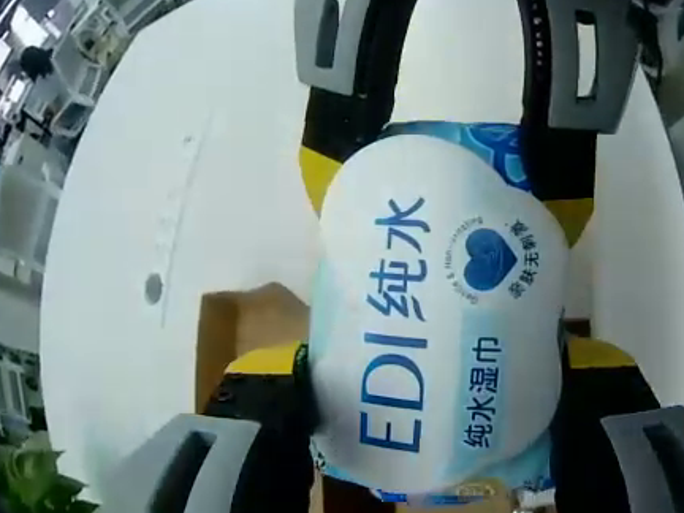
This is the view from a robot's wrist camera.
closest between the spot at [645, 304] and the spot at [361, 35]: The spot at [361, 35]
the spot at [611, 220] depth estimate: 216 mm
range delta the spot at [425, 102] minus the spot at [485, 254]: 224 mm
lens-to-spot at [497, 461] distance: 75 mm
